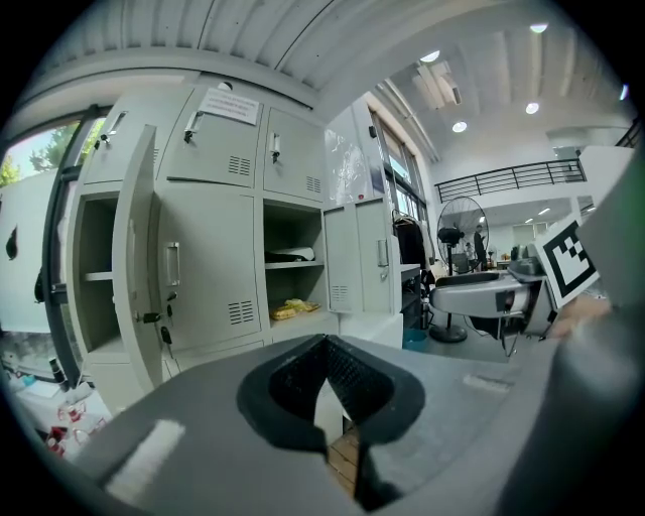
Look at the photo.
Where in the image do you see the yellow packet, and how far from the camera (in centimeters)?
(294,304), 62.2 cm
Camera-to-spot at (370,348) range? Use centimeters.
8.4 cm
